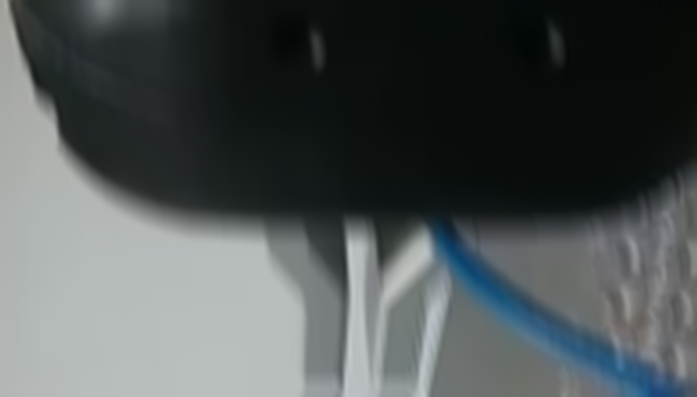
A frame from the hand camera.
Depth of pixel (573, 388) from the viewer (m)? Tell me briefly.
Around 0.380 meters.

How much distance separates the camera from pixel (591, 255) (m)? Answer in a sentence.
The depth is 0.405 meters.

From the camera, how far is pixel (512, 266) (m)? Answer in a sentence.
That's 0.411 meters.

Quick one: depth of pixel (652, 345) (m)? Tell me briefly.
Roughly 0.384 meters.

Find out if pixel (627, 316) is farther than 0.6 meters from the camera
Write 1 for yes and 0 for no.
0

